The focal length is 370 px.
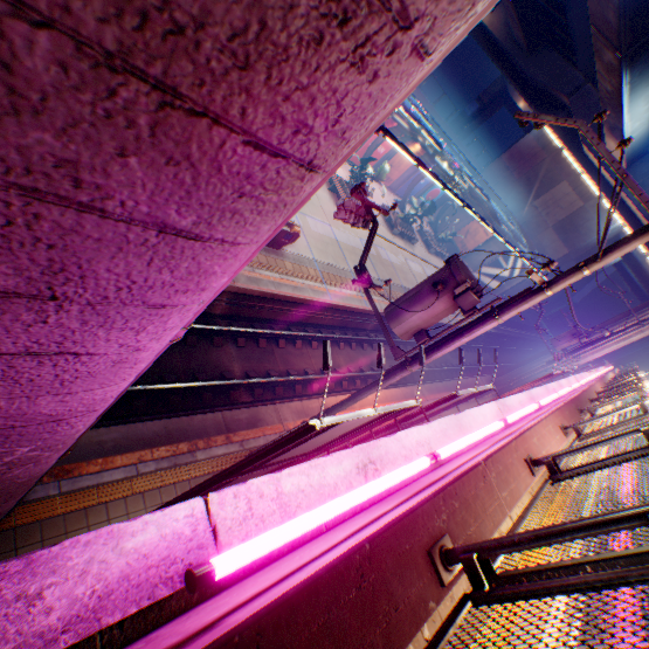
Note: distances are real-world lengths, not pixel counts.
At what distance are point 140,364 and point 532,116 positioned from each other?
6653mm

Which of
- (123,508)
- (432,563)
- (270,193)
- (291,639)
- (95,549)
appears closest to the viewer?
(270,193)

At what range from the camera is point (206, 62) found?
0.80 meters

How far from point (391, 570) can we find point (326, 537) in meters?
0.70

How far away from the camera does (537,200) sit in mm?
35718

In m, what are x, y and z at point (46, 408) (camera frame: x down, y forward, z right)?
(0.43, 1.90, -1.39)

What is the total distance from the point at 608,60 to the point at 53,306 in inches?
884

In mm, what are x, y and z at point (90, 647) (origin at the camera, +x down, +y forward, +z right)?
(1474, 1673, -1063)

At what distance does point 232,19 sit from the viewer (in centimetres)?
75

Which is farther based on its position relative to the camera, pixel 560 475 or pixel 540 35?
pixel 540 35

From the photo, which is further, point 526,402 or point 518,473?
point 526,402

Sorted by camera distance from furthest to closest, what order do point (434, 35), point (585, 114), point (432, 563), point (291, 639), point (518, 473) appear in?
point (585, 114) → point (518, 473) → point (432, 563) → point (291, 639) → point (434, 35)

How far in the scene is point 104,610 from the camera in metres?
1.63

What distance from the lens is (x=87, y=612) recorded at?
5.21ft

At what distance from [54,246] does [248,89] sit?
68 cm

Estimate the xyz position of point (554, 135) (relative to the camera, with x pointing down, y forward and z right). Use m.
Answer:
(-13.73, 27.40, 16.82)

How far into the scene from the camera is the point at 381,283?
23.0 meters

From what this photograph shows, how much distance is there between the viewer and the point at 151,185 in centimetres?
100

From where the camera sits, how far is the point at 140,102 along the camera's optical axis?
822 mm

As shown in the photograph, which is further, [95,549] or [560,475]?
[560,475]

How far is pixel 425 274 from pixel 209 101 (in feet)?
102

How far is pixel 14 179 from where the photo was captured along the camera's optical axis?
0.87m

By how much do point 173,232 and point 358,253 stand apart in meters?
22.2
